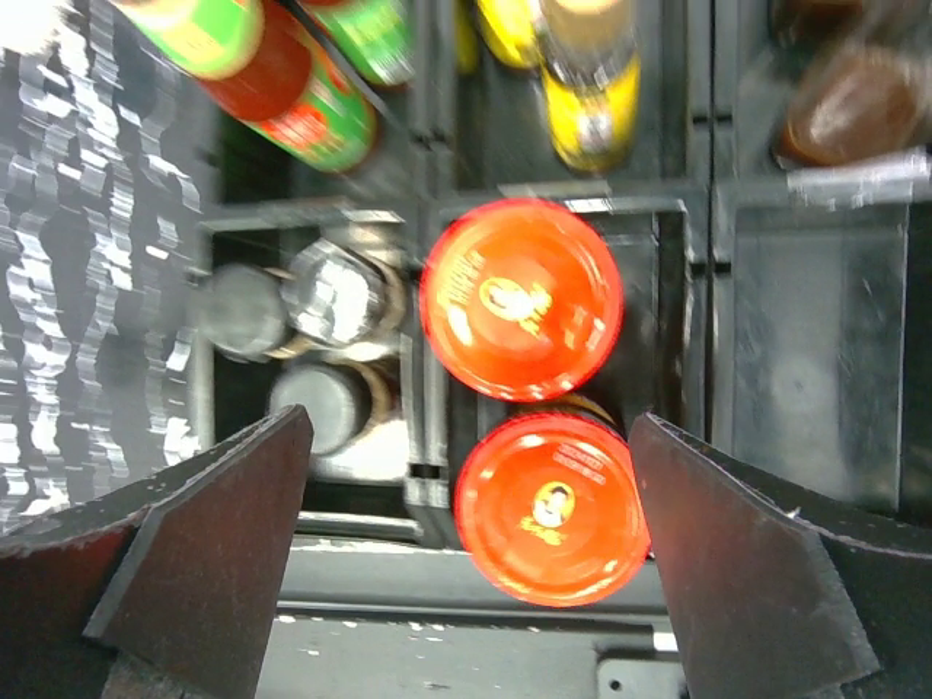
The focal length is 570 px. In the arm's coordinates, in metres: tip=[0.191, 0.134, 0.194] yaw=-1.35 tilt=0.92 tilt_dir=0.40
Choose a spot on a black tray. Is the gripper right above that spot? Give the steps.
Black tray: at (656, 370)
Where the gripper would land: (499, 415)
Gap right in the image ≈ 0.063 m
Gap up in the image ≈ 0.015 m
Image right, in the arm's axes = (cos(yaw), sin(yaw)) = (cos(-1.35), sin(-1.35)) = (0.219, -0.976)
Image up, in the arm's axes = (-sin(yaw), cos(yaw)) = (0.976, 0.219)
Move = gap right × image right + gap up × image up = 0.063 × (0.219, -0.976) + 0.015 × (0.976, 0.219) = (0.028, -0.058) m
Goal = tip + move = (0.191, 0.134) + (0.028, -0.058) = (0.219, 0.076) m
Distance to move = √(0.028² + (-0.058)²) = 0.064 m
Lined up (within 0.02 m)? 0.064 ≥ 0.02, so no
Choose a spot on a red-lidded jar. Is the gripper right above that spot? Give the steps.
Red-lidded jar: at (522, 291)
Where the gripper would land: (499, 415)
Gap right in the image ≈ 0.010 m
Gap up in the image ≈ 0.042 m
Image right, in the arm's axes = (cos(yaw), sin(yaw)) = (cos(-1.35), sin(-1.35)) = (0.219, -0.976)
Image up, in the arm's axes = (-sin(yaw), cos(yaw)) = (0.976, 0.219)
Move = gap right × image right + gap up × image up = 0.010 × (0.219, -0.976) + 0.042 × (0.976, 0.219) = (0.043, -0.001) m
Goal = tip + move = (0.191, 0.134) + (0.043, -0.001) = (0.234, 0.133) m
Distance to move = √(0.043² + (-0.001)²) = 0.043 m
Lined up (within 0.02 m)? 0.043 ≥ 0.02, so no
